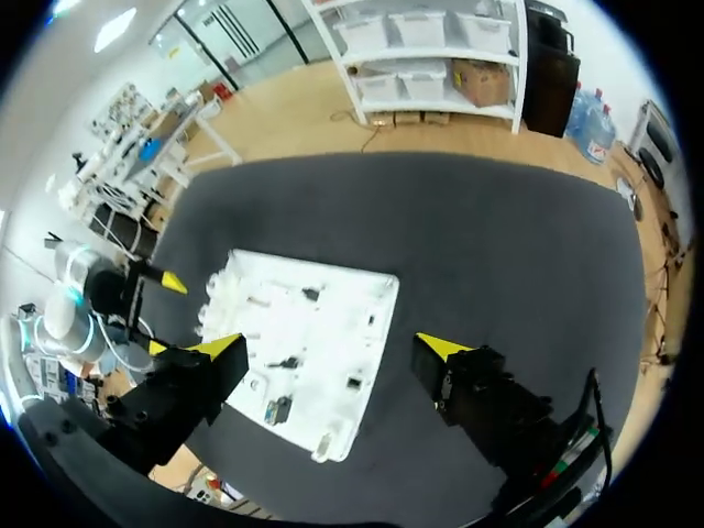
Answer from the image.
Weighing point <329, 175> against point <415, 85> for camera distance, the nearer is point <329, 175>.
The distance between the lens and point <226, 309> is 339 mm.
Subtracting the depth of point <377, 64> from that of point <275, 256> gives -748 mm.
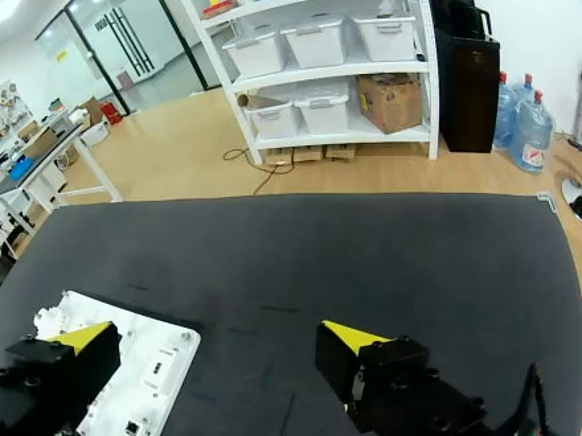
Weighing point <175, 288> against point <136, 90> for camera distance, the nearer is point <175, 288>.
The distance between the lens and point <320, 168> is 1583 mm.
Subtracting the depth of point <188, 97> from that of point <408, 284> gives -2853 mm.
